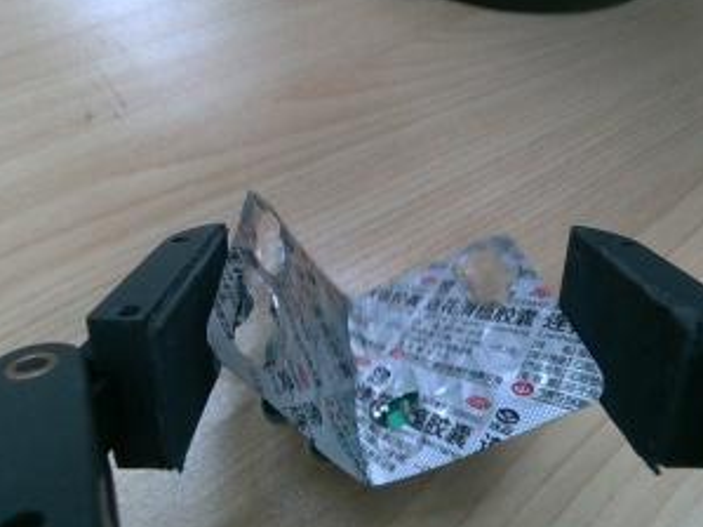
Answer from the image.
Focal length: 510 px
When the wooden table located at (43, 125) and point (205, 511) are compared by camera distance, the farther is the wooden table located at (43, 125).
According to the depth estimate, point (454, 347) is 10.0cm from the camera.
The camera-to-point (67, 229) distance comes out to 14.4cm.
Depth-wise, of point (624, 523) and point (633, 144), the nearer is point (624, 523).
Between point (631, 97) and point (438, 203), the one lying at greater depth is point (631, 97).
